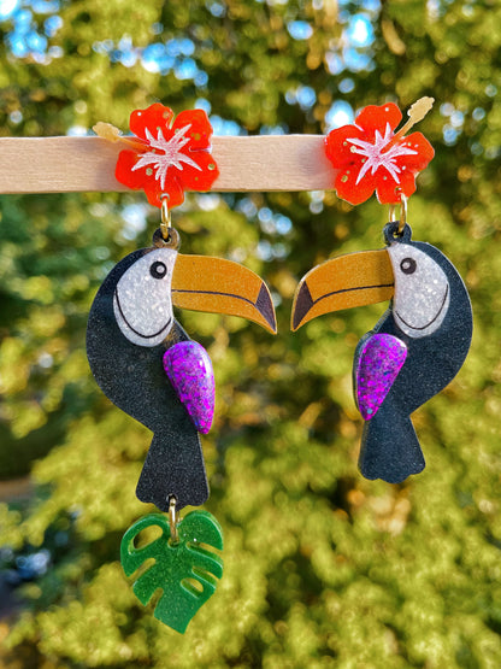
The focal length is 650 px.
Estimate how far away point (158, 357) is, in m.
0.106
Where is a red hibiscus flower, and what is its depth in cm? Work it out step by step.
Position in the image: (376, 157)
Endpoints: (334, 166), (430, 145)
Apparent size = sqrt((430 - 334)**2 + (166 - 145)**2) = 98 px
True size ~ 1.7 cm
Depth = focal length * true size / apparent size = 650 * 1.7 / 98 = 11.3 cm
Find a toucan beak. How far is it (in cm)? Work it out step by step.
Position in the image: (343, 285)
Endpoints: (293, 306), (390, 265)
Apparent size = sqrt((390 - 293)**2 + (306 - 265)**2) = 105 px
True size ~ 1.8 cm
Depth = focal length * true size / apparent size = 650 * 1.8 / 105 = 11.1 cm
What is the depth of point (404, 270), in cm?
10.8
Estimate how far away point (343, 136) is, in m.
0.110
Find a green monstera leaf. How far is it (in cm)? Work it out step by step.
Position in the image: (175, 565)
Endpoints: (169, 626), (188, 514)
Apparent size = sqrt((188 - 169)**2 + (626 - 514)**2) = 114 px
True size ~ 1.9 cm
Depth = focal length * true size / apparent size = 650 * 1.9 / 114 = 10.8 cm
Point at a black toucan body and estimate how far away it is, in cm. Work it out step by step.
Position in the image: (145, 347)
Endpoints: (152, 502), (169, 246)
Apparent size = sqrt((169 - 152)**2 + (502 - 246)**2) = 257 px
True size ~ 4.2 cm
Depth = focal length * true size / apparent size = 650 * 4.2 / 257 = 10.6 cm
